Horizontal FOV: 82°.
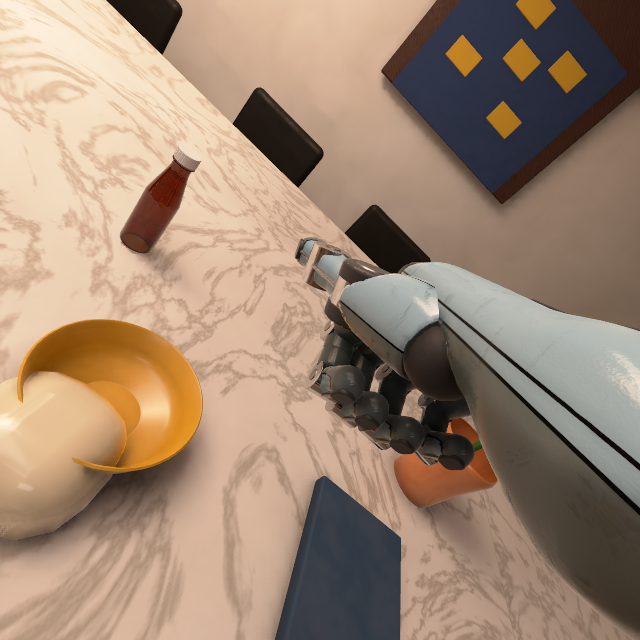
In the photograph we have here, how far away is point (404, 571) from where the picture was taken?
1.773 ft

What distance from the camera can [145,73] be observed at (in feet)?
3.573

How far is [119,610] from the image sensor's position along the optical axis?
30.1cm

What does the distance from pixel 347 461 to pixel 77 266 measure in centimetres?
49.4

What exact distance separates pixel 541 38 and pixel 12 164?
1.901 m

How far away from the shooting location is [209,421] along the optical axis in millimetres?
475

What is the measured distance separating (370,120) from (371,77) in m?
0.178

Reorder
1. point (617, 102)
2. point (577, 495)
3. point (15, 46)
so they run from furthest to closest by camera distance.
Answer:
point (617, 102)
point (15, 46)
point (577, 495)

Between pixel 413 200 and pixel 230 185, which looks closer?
pixel 230 185

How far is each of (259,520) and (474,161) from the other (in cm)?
182.1

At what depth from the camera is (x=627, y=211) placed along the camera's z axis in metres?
1.749

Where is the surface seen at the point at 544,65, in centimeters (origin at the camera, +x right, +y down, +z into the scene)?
(93.8, -106.4, 153.2)

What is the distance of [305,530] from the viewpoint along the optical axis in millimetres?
458

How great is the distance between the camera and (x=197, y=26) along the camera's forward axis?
177.2cm

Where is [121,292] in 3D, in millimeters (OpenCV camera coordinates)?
(-276, -38, 510)

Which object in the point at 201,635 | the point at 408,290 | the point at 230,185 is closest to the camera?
the point at 408,290

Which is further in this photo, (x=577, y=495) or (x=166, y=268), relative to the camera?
(x=166, y=268)

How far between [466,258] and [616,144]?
0.783m

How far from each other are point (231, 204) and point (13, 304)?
0.604 m

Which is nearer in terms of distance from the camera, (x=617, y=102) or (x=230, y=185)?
(x=230, y=185)

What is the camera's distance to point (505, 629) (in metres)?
0.612

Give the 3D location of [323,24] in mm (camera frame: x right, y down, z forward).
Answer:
(16, -1346, 1669)

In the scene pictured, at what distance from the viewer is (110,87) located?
878 mm
